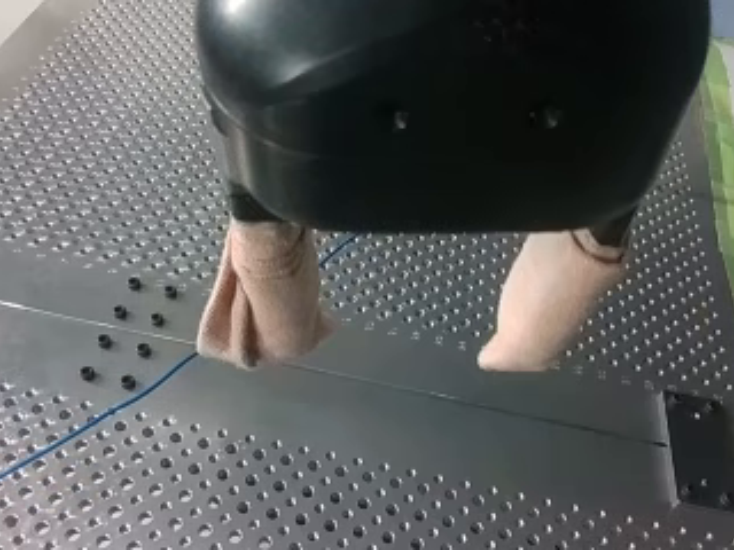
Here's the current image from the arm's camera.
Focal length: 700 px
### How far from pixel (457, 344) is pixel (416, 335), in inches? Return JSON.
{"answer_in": 1.4}

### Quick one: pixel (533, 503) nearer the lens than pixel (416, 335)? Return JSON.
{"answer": true}

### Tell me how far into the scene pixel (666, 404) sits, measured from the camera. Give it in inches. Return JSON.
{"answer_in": 22.2}

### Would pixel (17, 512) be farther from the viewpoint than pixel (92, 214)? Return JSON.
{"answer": false}

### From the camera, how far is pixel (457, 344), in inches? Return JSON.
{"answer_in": 22.9}

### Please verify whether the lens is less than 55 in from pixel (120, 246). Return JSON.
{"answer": true}

